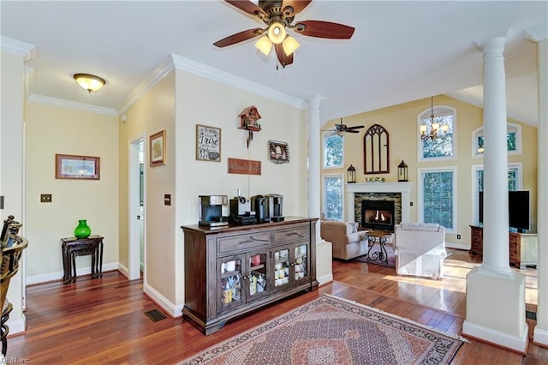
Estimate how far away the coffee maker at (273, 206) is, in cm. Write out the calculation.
Endpoints: (274, 193), (274, 221)
Physical span ≈ 34.4 cm
Apparent span = 221 − 193 = 28 px
Focal length ≈ 270 px
Depth = focal length × physical span / apparent span = 270 × 34.4 / 28 = 331.7 cm
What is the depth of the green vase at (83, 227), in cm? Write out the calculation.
Endpoints: (82, 219), (82, 238)
Physical span ≈ 29.3 cm
Apparent span = 238 − 219 = 19 px
Depth = focal length × physical span / apparent span = 270 × 29.3 / 19 = 416.4 cm
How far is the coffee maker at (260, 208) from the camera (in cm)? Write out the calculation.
Endpoints: (259, 194), (260, 223)
Physical span ≈ 33.5 cm
Apparent span = √((260 − 259)² + (223 − 194)²) = 29 px
Depth = focal length × physical span / apparent span = 270 × 33.5 / 29 = 311.9 cm
